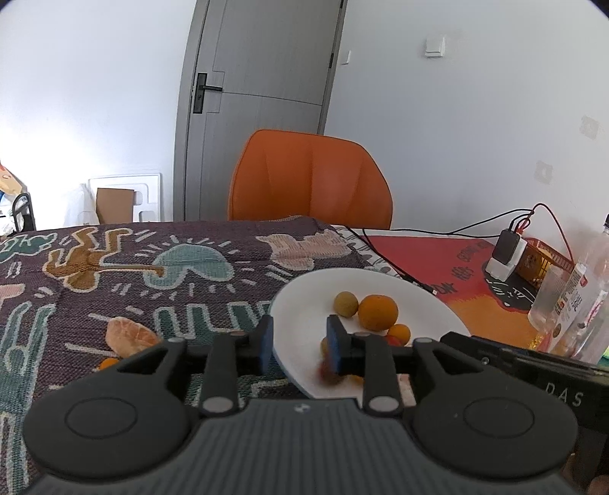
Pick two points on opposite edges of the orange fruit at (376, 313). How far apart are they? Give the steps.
Physical span ~ 4.3 cm
Edges: (357, 313), (398, 313)
Span in the image = 398 - 357 = 41 px
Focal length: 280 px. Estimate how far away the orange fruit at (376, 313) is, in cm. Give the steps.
Distance from the camera = focal length * physical span / span in the image = 280 * 4.3 / 41 = 29.4 cm
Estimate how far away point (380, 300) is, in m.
0.282
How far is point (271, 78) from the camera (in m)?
1.397
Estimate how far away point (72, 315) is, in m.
0.217
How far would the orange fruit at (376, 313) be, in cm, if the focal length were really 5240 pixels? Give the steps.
Distance from the camera = focal length * physical span / span in the image = 5240 * 4.3 / 41 = 549.6 cm
